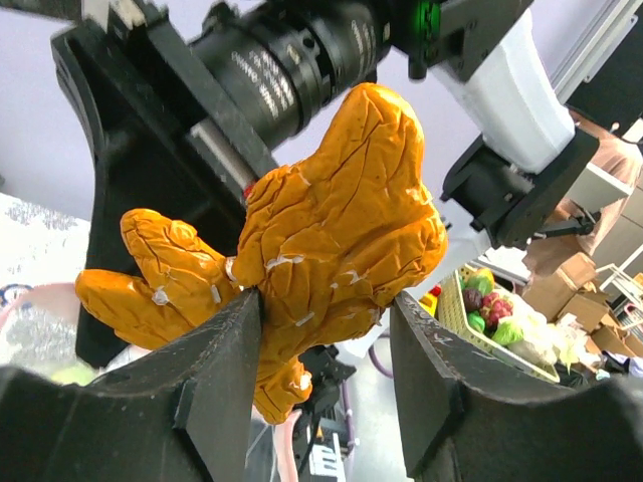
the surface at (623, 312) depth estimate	327 cm
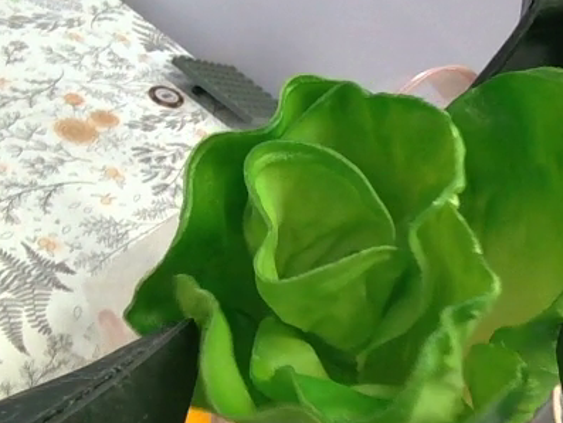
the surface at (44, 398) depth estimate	10 cm
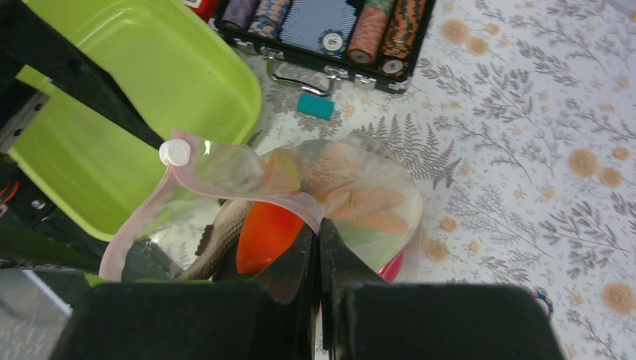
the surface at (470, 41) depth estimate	48 cm
